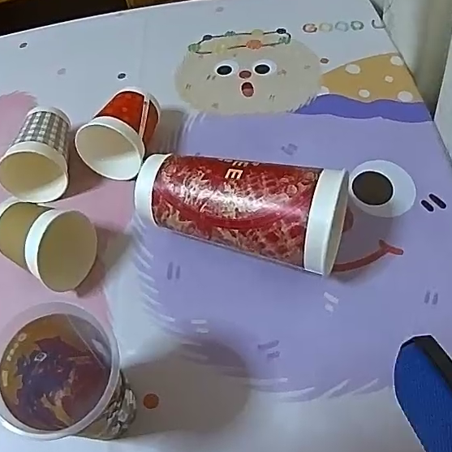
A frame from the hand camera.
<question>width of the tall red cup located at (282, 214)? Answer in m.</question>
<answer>0.076 metres</answer>
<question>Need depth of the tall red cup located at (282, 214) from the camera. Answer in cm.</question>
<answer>39.2 centimetres</answer>
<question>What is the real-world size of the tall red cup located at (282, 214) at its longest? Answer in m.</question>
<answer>0.184 metres</answer>
